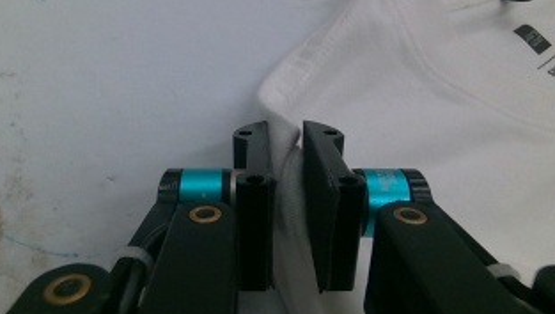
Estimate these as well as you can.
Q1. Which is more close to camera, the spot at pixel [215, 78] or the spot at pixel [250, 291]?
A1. The spot at pixel [250, 291]

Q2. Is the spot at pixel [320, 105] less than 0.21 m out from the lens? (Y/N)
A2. Y

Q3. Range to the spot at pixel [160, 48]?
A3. 0.125 m

